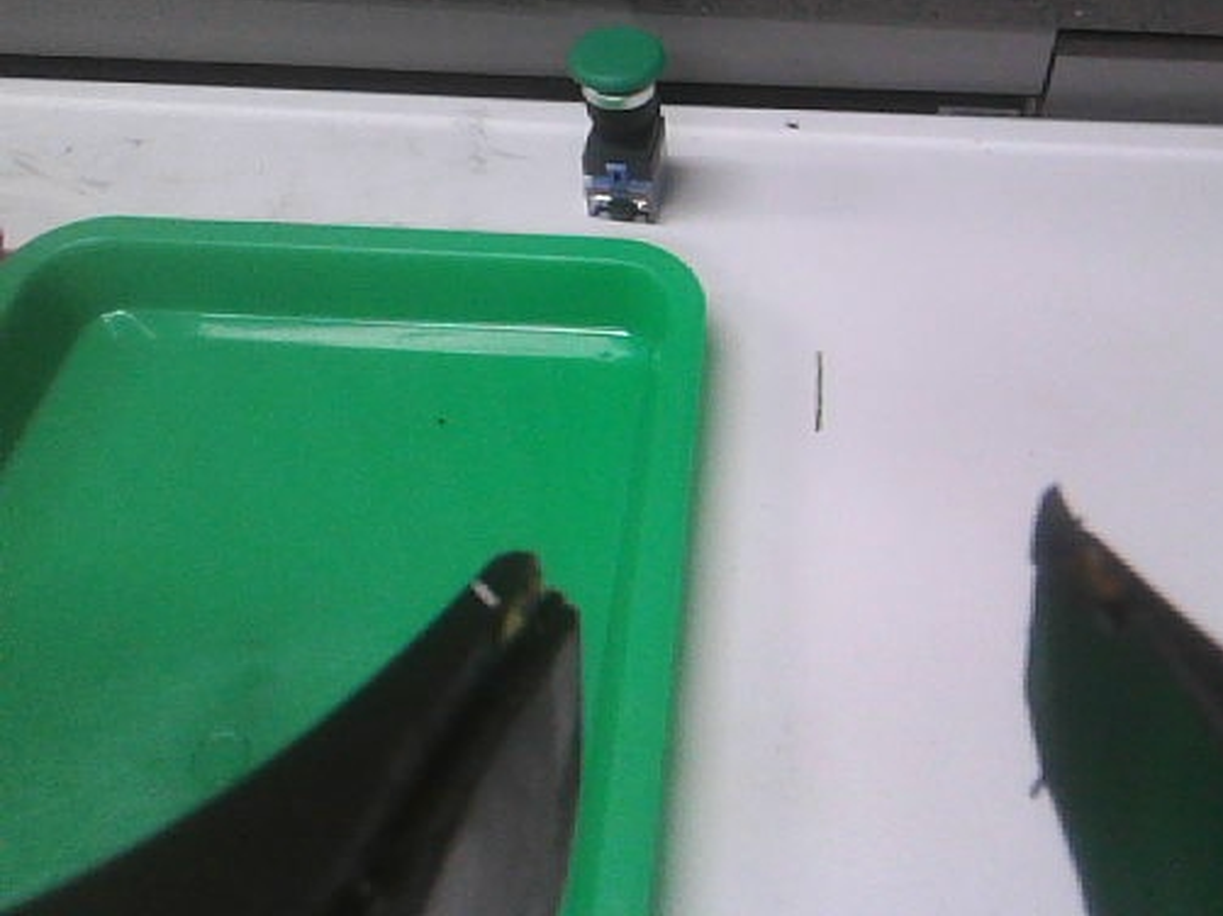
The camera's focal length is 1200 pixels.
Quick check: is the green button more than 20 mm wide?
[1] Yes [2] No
1
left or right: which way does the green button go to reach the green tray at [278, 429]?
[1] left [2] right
1
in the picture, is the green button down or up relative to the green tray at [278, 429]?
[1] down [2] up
2
